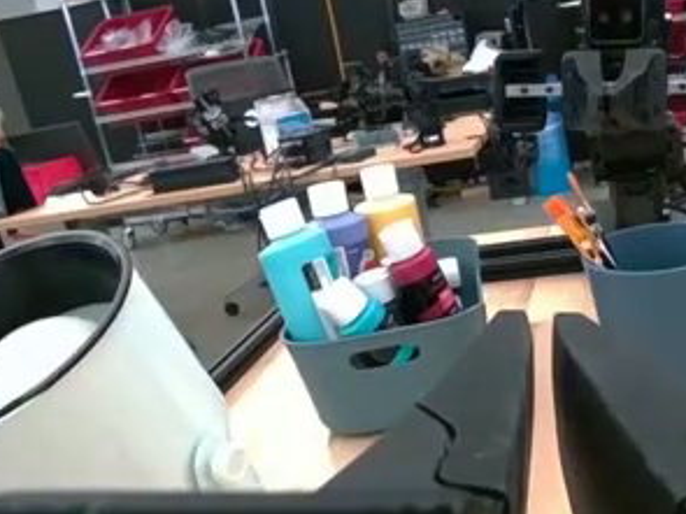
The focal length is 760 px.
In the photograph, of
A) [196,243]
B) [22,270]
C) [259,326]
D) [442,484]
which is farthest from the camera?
[196,243]

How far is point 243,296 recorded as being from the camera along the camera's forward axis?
147.87 inches

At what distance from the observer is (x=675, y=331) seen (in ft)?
1.226

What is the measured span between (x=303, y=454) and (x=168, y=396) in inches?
9.55

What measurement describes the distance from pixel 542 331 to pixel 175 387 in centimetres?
39.2

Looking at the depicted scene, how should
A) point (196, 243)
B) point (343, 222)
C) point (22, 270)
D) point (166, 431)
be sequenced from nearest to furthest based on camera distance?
point (166, 431) → point (22, 270) → point (343, 222) → point (196, 243)

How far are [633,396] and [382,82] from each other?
87.53 inches

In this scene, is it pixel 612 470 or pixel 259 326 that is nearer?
pixel 612 470

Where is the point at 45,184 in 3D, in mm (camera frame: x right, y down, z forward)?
(-971, -246, 2695)

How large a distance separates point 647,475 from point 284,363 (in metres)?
0.646

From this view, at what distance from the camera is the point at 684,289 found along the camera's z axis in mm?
363

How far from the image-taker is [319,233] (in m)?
0.534

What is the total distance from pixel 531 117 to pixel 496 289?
217 mm

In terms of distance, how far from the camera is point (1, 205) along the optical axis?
8.553ft

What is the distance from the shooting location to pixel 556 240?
79.7 cm

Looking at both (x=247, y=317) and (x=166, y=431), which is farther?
(x=247, y=317)

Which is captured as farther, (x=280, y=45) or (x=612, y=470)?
(x=280, y=45)

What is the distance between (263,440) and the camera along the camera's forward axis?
0.569 metres

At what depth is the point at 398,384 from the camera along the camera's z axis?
510 millimetres

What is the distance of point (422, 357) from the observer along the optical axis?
0.501 m

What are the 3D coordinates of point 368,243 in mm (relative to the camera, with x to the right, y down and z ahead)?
(22, -11, 578)

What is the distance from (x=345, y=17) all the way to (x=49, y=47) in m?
2.009

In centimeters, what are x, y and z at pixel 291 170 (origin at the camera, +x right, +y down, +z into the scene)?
(-14.0, -25.5, 226.3)
